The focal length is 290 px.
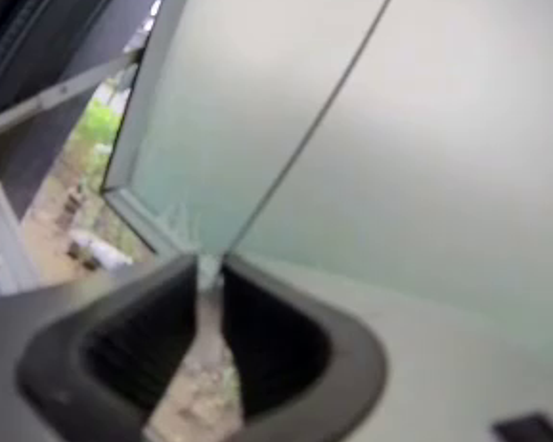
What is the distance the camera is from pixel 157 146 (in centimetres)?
48.4

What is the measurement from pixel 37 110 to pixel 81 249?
63.88 inches

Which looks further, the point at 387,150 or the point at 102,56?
the point at 102,56

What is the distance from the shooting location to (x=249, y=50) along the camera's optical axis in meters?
0.367

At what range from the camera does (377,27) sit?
30.0cm

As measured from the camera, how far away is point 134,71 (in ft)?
1.338

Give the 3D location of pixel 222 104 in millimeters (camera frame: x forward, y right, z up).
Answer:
(409, -79, 176)

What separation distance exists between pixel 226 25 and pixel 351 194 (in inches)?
12.20

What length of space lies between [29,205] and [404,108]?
0.707 meters

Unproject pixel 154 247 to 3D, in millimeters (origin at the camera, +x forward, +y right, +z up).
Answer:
(476, -203, -54)

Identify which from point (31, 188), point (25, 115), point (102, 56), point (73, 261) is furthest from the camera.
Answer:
point (73, 261)

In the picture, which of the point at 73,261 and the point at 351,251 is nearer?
the point at 351,251

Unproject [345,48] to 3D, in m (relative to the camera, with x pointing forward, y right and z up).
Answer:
(0.321, 0.097, 0.207)

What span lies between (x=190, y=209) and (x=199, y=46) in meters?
0.280

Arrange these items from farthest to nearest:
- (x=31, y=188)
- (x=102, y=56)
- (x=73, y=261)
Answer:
(x=73, y=261) → (x=31, y=188) → (x=102, y=56)

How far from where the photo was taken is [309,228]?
405mm

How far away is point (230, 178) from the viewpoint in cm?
43.6

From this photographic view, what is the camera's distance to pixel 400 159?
0.340 m

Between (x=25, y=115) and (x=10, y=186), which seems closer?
(x=25, y=115)

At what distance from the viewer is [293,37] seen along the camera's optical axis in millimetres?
339

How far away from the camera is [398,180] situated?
1.141ft

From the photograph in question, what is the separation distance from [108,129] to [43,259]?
111.3 cm

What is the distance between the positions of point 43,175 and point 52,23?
1.103 ft
